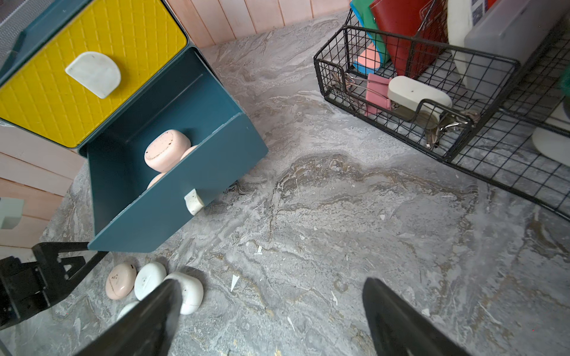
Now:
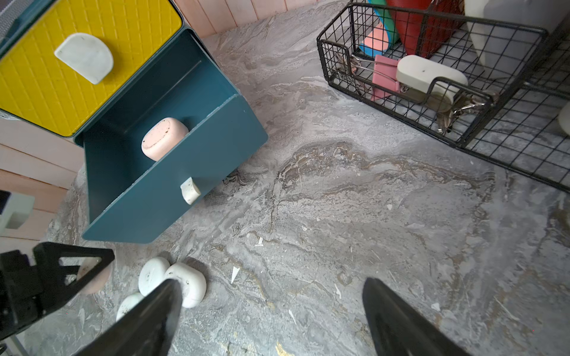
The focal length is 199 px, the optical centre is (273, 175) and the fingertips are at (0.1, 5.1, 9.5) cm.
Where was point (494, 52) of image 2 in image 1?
[475, 77]
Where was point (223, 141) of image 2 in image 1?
[226, 155]
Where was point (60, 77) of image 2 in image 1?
[68, 92]
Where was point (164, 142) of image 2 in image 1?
[167, 153]
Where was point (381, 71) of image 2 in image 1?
[373, 89]
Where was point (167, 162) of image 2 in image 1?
[173, 176]
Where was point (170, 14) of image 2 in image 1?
[176, 34]
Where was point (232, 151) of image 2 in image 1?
[234, 164]
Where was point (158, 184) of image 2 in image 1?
[163, 196]
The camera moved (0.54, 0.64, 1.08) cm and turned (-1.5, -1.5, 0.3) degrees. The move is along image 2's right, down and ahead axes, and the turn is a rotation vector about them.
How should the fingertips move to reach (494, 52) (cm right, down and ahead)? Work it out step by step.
In image 1: (475, 77)
Lens distortion: small
With the camera's turn undone = (475, 77) rotated by (1.5, 1.5, -0.3) degrees = (488, 66)
Parallax in y = 66 - 52 = 14 px
Pixels from centre = 66 - 175 = -109 px
Depth = (focal length * move down - pixels from centre * move ahead) / parallax = (199 * 0.64 - (-109) * 1.08) / 14 = (127.36 - (-117.72)) / 14 = 245.08 / 14 = 17.5 cm
Right of the camera ≈ 19.5 cm
Down from the camera ≈ -10.1 cm
Offset = (right, down, depth) - fingertips = (19.5, -10.1, 17.5) - (0.1, 5.1, 9.5) = (19.4, -15.2, 8.0) cm
Is that point where the fingertips would close? no
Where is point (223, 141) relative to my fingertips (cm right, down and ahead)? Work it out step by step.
In image 1: (226, 155)
Lens distortion: small
With the camera's turn undone = (226, 155) rotated by (1.5, 1.5, -0.3) degrees = (231, 150)
Parallax in y = 150 - 141 = 9 px, too small to triangulate
Estimated depth ≈ 18.5 cm
Right of the camera ≈ -4.7 cm
Down from the camera ≈ -3.0 cm
Offset = (right, down, depth) - fingertips = (-4.7, -3.0, 18.5) - (0.1, 5.1, 9.5) = (-4.8, -8.1, 9.0) cm
Is that point where the fingertips would close? no
